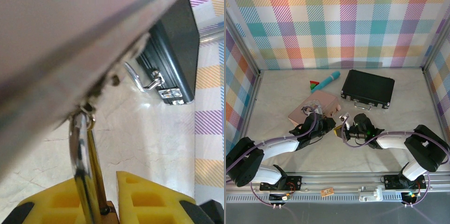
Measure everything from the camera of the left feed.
### From the camera's point of view, which is nearer: the point at 156,28 or the point at 156,97?
the point at 156,28

### From the camera's point of view, which is nearer: the point at 205,113 or the point at 128,166?
the point at 128,166

### From the camera's point of view, which is nearer: the point at 64,133 or the point at 129,165?
the point at 64,133

### Give the depth of the point at 175,30 relative to the camera.
306 millimetres

### How far would I have to move to get from the point at 128,166 to the point at 175,30 in a straight line?
235 millimetres

### How far apart, point to point, are the point at 64,133 and the point at 129,165?
141 millimetres

